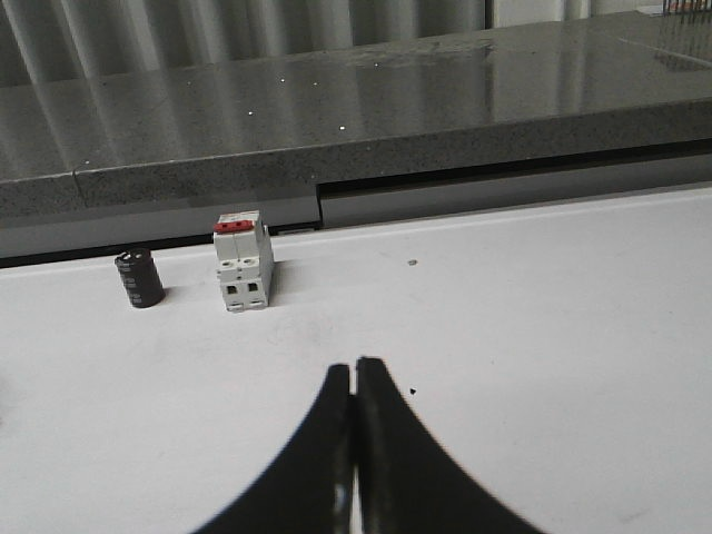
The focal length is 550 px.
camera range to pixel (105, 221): 570 millimetres
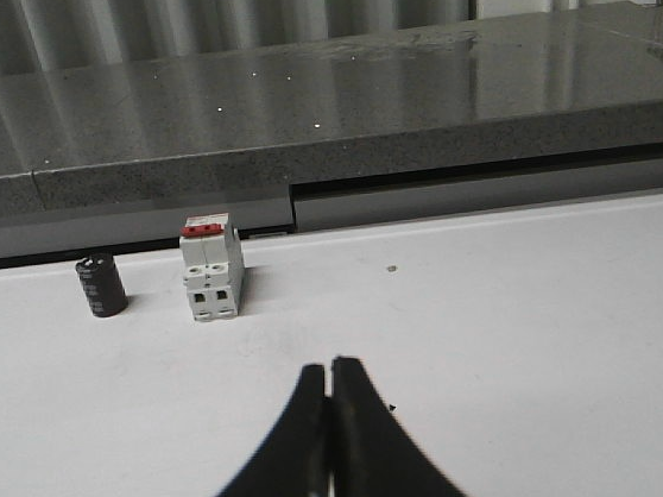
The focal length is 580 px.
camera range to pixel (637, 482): 298 millimetres
